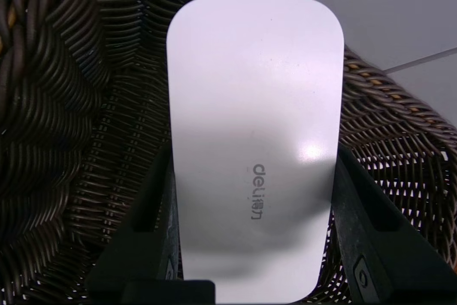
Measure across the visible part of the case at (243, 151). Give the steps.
Physical size ≈ 5.9 cm
Edges: (173, 151), (337, 151)
Size in the image = 337 - 173 = 164 px
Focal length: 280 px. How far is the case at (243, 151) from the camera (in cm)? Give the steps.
Distance from the camera = focal length * physical size / size in the image = 280 * 5.9 / 164 = 10.1 cm
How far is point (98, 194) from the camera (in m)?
0.188
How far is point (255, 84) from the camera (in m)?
0.092
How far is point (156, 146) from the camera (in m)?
0.203
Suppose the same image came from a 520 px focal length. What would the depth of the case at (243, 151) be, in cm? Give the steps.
Distance from the camera = focal length * physical size / size in the image = 520 * 5.9 / 164 = 18.7 cm
